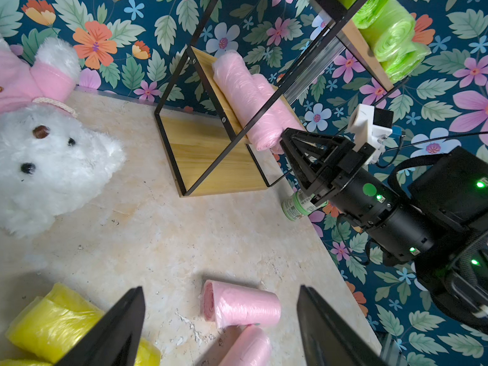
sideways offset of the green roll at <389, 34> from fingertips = Right by 0.196 metres
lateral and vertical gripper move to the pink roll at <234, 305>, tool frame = Right by 0.013 metres; down by 0.212 metres
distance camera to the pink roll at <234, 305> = 0.316 metres
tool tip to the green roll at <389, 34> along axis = 0.234 metres
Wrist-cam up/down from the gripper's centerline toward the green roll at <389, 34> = Up
